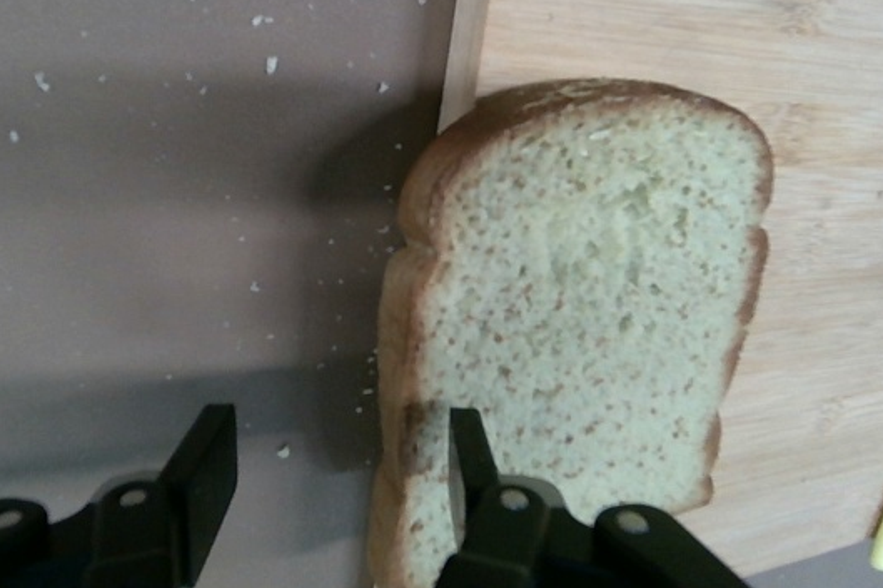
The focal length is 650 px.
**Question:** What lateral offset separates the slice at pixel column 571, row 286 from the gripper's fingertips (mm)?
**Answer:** Right: 56 mm

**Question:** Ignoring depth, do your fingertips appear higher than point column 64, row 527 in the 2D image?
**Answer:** Yes

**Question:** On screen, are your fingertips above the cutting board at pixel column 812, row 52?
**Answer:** No

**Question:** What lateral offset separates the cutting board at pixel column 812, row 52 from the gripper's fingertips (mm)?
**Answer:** Right: 132 mm

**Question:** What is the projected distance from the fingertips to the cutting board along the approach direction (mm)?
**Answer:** About 29 mm

